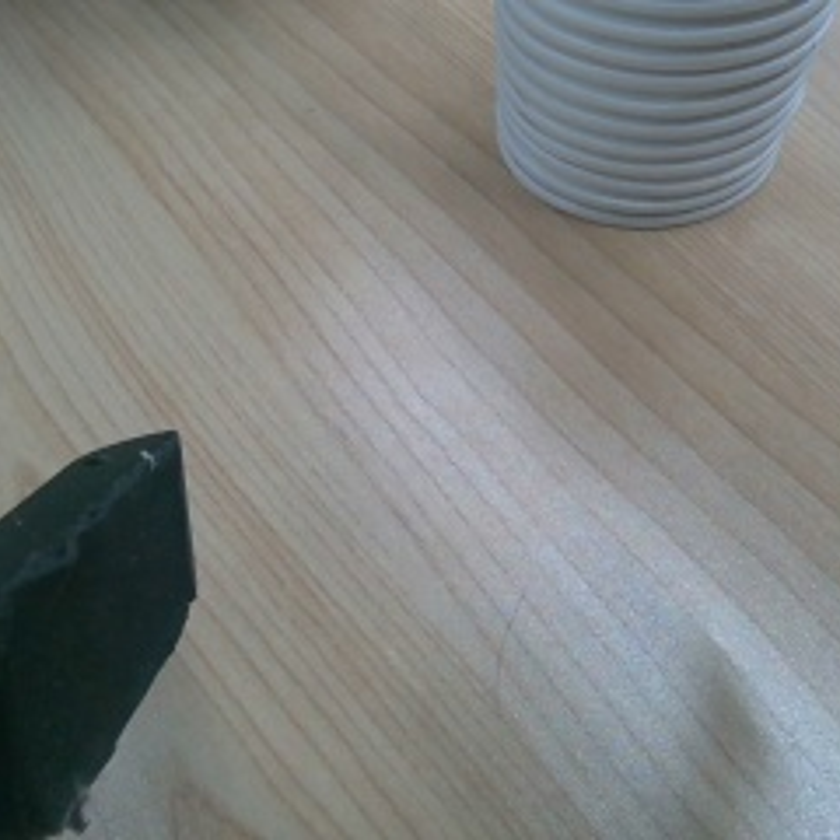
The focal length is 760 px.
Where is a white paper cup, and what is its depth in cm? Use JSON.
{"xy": [652, 85], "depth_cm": 14.9}
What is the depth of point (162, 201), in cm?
19.5
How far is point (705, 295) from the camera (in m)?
0.17
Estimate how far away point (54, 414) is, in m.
0.16
